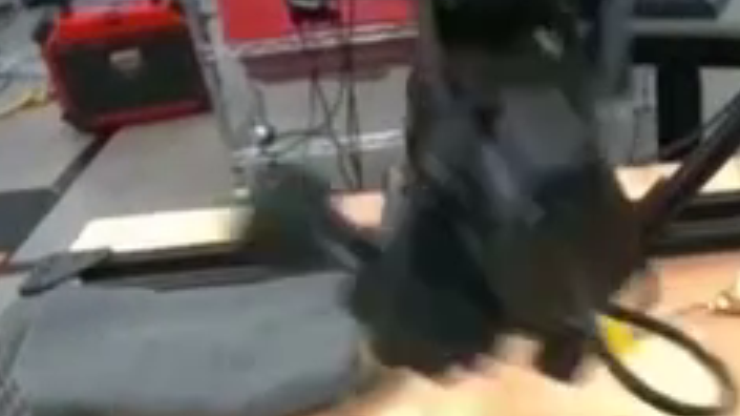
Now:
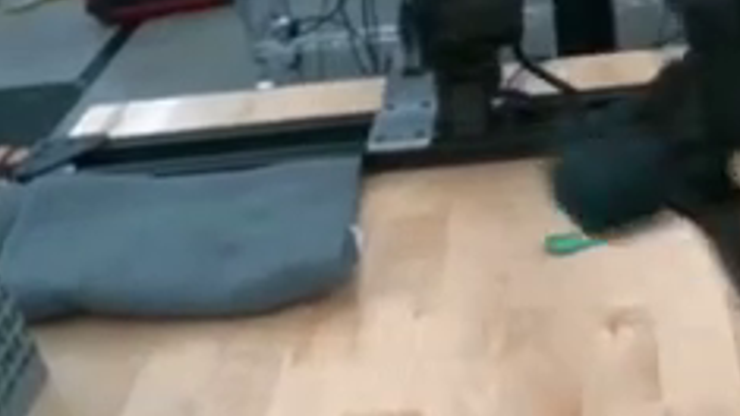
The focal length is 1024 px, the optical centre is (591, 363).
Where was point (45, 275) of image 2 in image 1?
[59, 388]
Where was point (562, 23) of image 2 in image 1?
hidden
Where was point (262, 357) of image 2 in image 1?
out of view
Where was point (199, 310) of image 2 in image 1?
out of view
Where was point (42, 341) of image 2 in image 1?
out of view
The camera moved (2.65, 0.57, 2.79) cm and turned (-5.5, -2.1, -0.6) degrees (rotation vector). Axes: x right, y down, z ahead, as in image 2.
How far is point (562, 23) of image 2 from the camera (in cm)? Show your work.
Same point in image 1: hidden, so can't triangulate
Depth ≈ 119.6 cm
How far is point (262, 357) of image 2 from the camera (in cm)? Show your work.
Same point in image 1: out of view, so can't triangulate
Depth ≈ 64.8 cm
